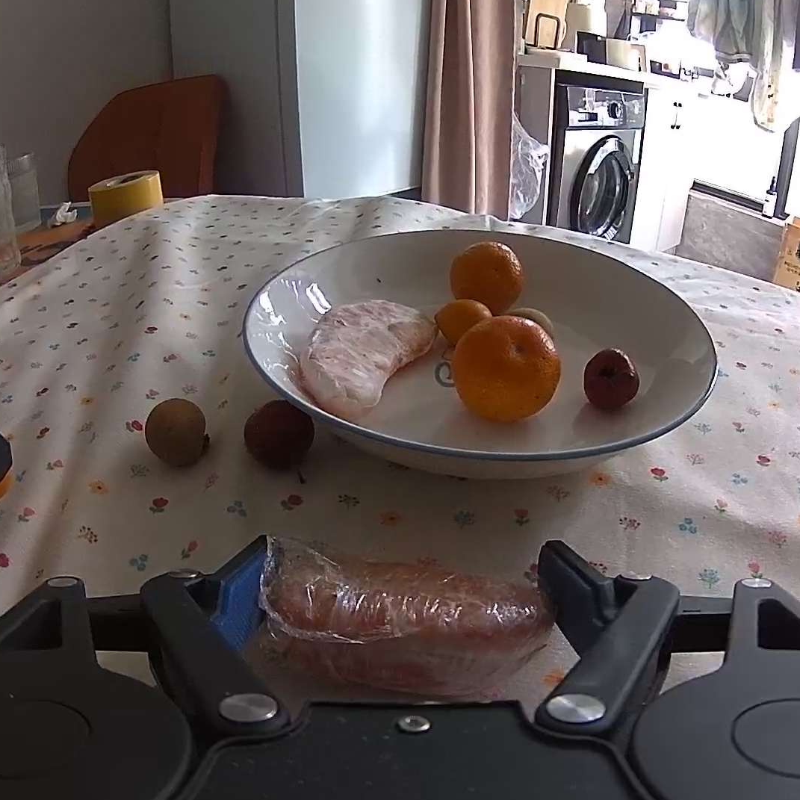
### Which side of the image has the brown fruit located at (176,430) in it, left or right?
left

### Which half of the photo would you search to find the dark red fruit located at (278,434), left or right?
left

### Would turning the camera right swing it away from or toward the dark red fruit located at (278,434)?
away from

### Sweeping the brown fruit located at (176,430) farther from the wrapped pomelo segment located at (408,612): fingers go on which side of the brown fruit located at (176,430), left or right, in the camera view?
right

